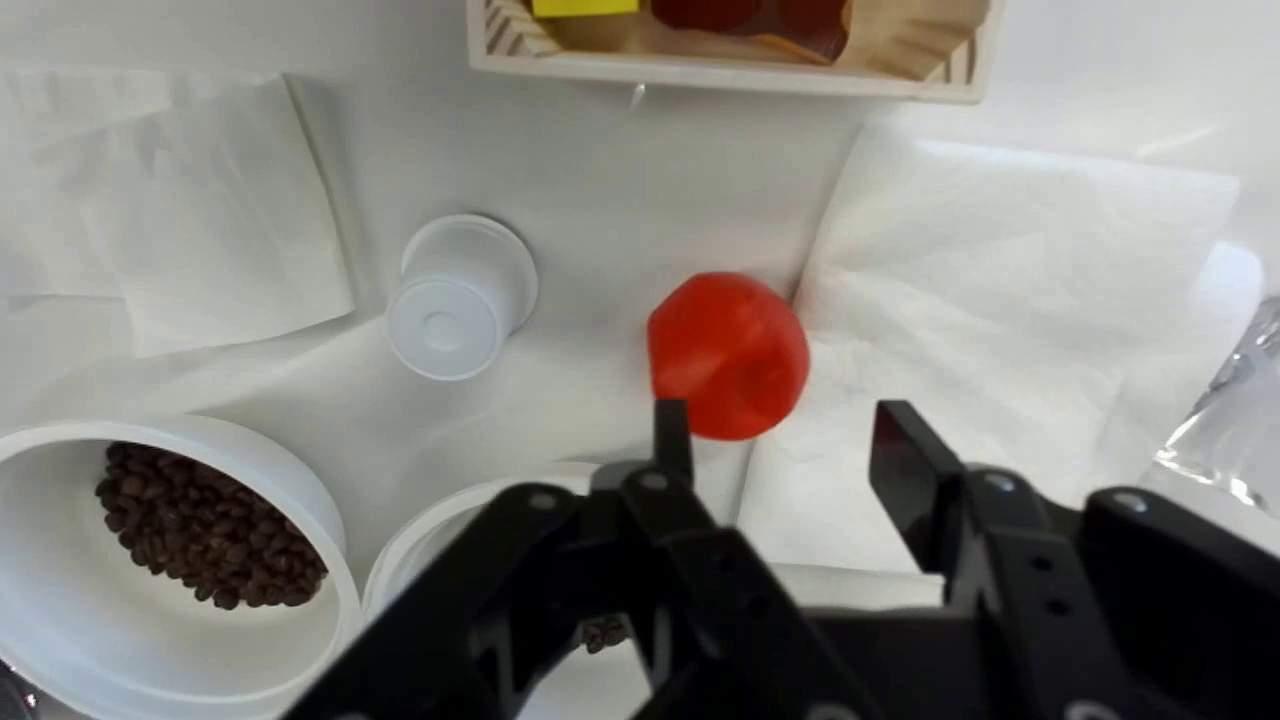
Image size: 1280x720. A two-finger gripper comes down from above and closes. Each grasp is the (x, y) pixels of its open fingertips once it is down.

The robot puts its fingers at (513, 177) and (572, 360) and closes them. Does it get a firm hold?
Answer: No

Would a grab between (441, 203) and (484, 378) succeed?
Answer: Yes

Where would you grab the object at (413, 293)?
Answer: [[385, 239], [538, 336]]

